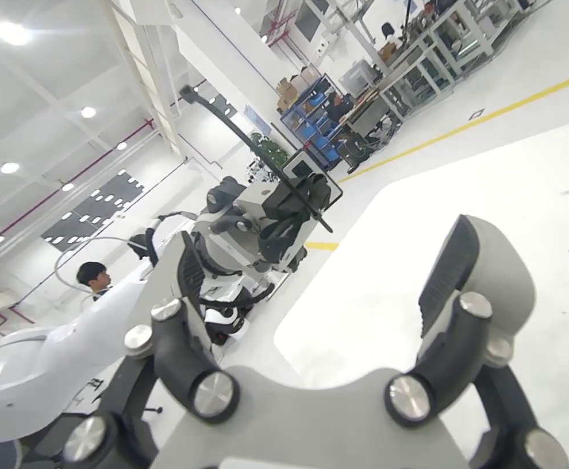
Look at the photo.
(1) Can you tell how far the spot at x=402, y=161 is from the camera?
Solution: About 272.3 centimeters.
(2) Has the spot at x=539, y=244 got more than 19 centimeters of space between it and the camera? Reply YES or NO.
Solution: YES.
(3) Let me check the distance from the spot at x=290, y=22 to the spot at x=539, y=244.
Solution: About 665.7 centimeters.
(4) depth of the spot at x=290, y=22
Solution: About 512.4 centimeters.
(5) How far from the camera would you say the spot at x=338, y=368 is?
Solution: About 42.4 centimeters.
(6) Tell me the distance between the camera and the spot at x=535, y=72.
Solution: About 179.4 centimeters.
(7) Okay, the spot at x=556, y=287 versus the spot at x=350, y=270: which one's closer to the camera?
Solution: The spot at x=556, y=287.
